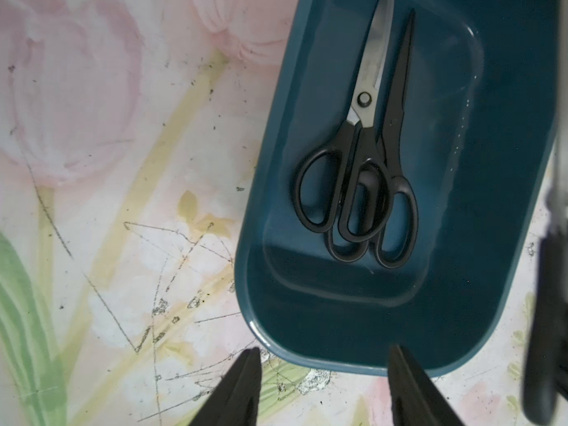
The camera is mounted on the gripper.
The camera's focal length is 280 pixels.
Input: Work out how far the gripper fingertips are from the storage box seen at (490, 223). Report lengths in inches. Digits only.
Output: 6.3
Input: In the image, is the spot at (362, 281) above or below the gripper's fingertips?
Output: above
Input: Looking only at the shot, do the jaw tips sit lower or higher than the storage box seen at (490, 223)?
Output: lower
